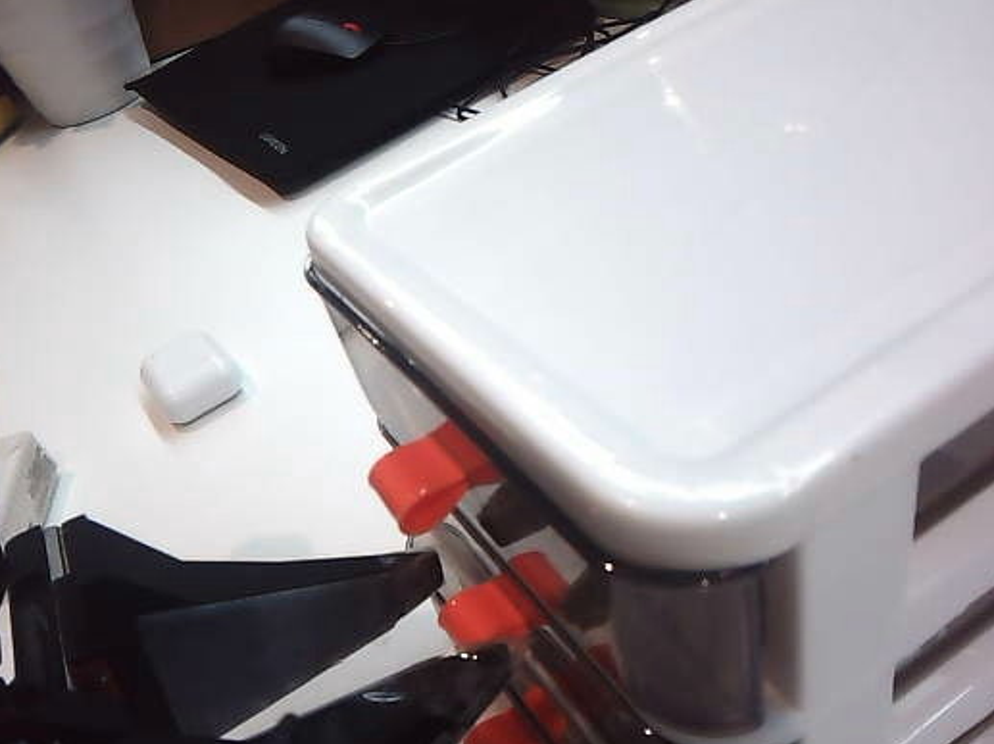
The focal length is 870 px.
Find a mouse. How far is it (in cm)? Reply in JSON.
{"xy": [310, 31], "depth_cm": 69.5}
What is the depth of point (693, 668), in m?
0.12
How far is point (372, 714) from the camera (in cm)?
17.1
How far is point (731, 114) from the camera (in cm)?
17.6
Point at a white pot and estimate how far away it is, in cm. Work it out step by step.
Position in the image: (62, 29)
Opposite edges: (5, 68), (134, 17)
Apparent size = √((134 - 5)² + (68 - 17)²) = 139 px
True size ≈ 13.1 cm
Depth = focal length · true size / apparent size = 870 · 13.1 / 139 = 82.0 cm
